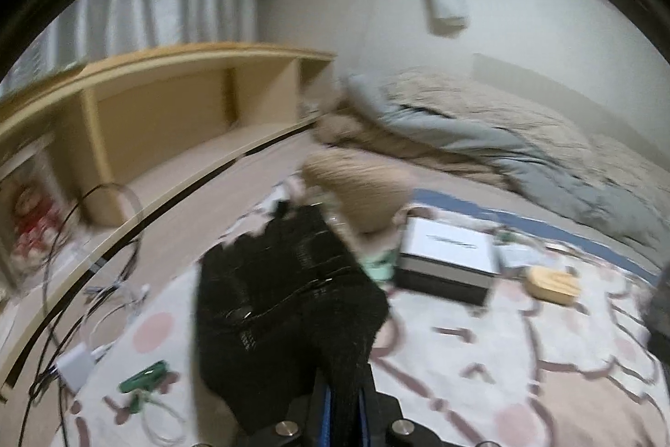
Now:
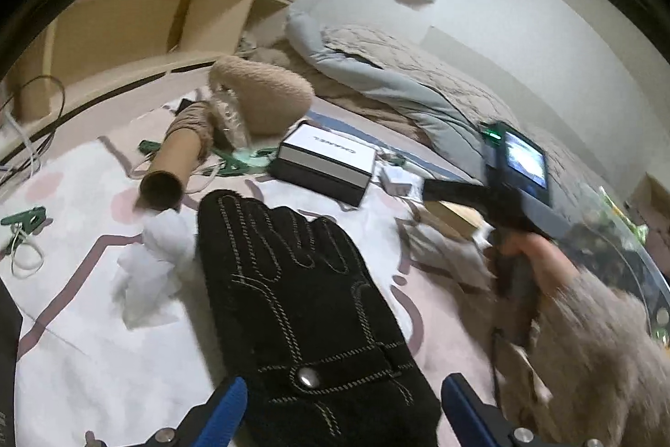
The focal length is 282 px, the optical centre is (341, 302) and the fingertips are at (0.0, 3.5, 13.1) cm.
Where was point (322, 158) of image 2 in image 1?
[445, 265]
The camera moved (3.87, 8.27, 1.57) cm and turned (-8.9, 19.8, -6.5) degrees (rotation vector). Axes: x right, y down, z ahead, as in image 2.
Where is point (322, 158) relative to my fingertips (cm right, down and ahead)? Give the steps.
Match in image 1: (445, 265)
Lens distortion: too large to triangulate
Estimated depth ≈ 28.8 cm
Right of the camera ≈ -2.2 cm
Down from the camera ≈ -16.3 cm
From the fingertips = (right, down, depth) − fingertips = (-2.2, -16.3, 28.8) − (0.0, 3.5, 13.1) = (-2.2, -19.8, 15.7) cm
Between the fingers? no
